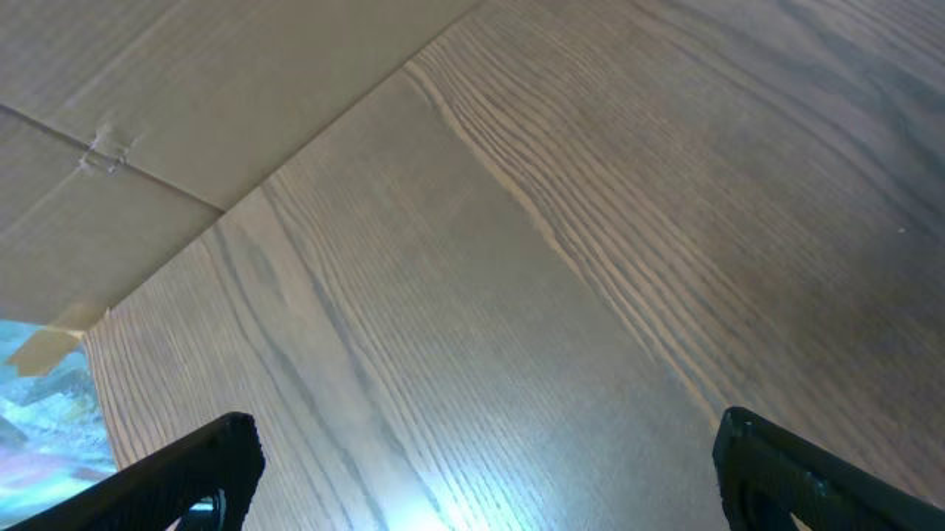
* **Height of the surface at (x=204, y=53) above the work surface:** 132 mm
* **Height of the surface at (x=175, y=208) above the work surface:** 42 mm
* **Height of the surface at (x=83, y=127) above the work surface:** 150 mm
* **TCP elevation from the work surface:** 269 mm
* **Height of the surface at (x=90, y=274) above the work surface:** 46 mm
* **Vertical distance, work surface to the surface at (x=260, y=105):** 67 mm
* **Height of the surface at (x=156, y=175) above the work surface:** 81 mm
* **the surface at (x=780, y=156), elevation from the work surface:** 0 mm
